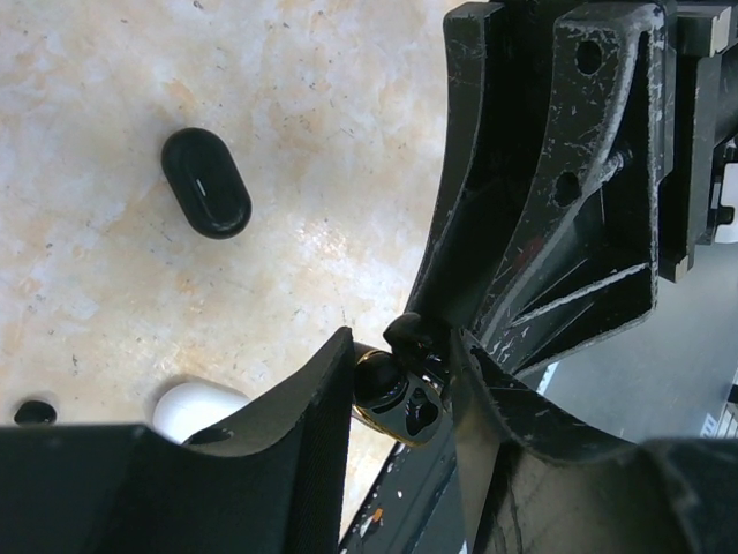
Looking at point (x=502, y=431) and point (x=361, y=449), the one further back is point (x=361, y=449).
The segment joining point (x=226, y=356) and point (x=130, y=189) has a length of 117 mm.
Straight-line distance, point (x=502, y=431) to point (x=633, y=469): 39 mm.
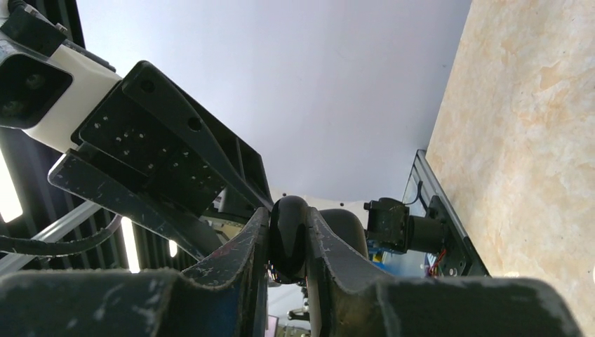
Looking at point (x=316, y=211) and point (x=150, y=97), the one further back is point (x=150, y=97).
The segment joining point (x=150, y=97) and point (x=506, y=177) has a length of 421 mm.
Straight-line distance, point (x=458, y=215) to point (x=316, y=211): 464 mm.
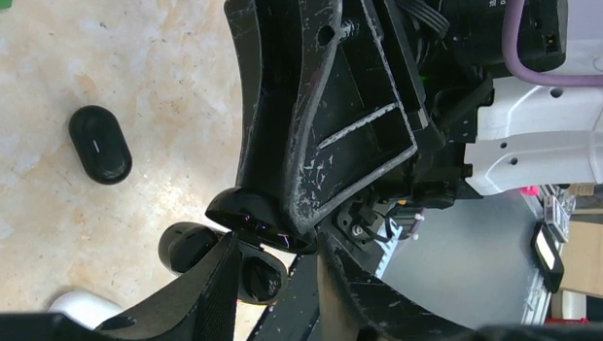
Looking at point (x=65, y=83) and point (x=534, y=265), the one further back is point (x=534, y=265).
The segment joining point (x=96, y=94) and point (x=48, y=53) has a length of 48 mm.
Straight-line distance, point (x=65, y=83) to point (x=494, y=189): 416 mm.
